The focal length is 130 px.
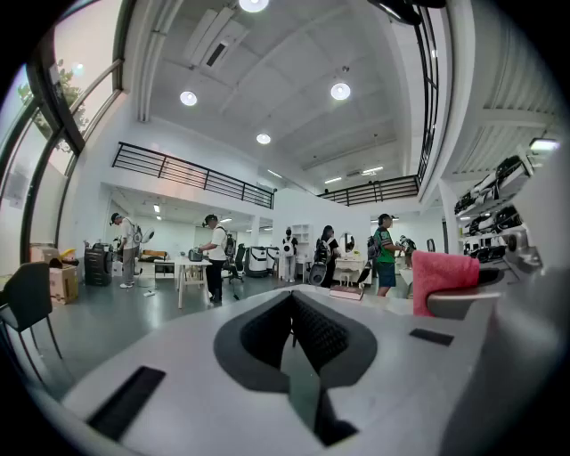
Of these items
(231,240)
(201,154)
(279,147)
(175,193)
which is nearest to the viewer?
(231,240)

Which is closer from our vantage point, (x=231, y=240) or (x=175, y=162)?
(x=231, y=240)

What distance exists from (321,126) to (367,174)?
3.255 m

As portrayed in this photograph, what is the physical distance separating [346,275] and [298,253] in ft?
5.748

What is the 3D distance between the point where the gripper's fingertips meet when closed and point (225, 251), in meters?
2.612

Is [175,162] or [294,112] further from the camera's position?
[294,112]

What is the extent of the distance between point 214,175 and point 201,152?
37.50 inches

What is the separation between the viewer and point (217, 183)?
4034mm

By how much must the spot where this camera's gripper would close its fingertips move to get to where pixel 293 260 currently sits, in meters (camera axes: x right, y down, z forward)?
(0.147, 0.975, 3.923)

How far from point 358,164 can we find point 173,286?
8.389m

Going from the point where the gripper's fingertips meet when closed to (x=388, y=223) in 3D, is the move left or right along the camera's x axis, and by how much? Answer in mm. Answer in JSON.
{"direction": "right", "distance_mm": 1722}

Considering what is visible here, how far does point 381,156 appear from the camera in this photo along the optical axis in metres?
5.068

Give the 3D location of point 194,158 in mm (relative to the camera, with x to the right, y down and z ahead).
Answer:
(-3057, -2250, 3585)

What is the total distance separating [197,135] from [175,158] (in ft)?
4.046

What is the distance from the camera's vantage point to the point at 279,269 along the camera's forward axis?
4.295m

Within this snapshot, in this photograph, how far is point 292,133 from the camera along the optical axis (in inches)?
186.29

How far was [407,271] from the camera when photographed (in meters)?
1.567

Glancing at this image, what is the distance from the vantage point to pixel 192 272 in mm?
2258

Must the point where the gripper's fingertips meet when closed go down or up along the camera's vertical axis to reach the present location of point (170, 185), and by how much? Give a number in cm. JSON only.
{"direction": "up", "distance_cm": 123.4}

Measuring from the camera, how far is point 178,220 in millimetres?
4406

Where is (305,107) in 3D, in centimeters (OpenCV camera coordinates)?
(55.0, -397.3, 357.2)

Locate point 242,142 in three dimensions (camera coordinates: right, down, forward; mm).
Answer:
(-1787, -3292, 4616)

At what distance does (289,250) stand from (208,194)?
3049mm

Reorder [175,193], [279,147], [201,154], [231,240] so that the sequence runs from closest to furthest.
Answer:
[231,240], [175,193], [201,154], [279,147]

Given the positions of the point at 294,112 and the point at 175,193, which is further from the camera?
the point at 294,112

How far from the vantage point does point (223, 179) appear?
4.198 m

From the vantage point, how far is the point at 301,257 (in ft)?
14.122
